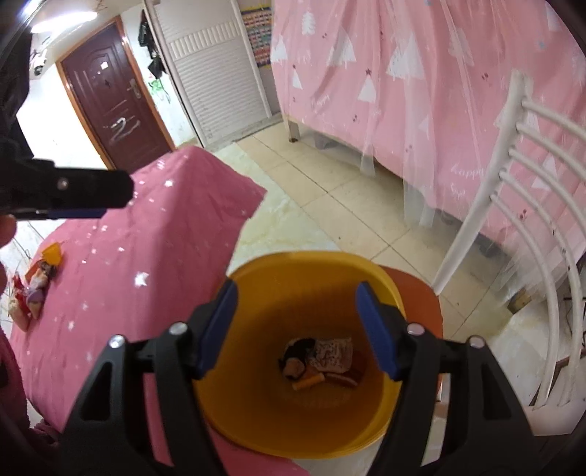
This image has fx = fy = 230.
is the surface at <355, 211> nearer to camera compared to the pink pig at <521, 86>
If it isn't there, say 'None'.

None

Depth of the surface at <302, 253> from the viewer? Tell me briefly.

About 0.266 m.

Find the yellow bin and give the pixel. If it isn't there, say 'None'.

<256, 414>

Where in the image do you see the pink-clothed table, and how far from the camera (in m)? If it isn't there, say 'None'.

<147, 238>, 0.175 m

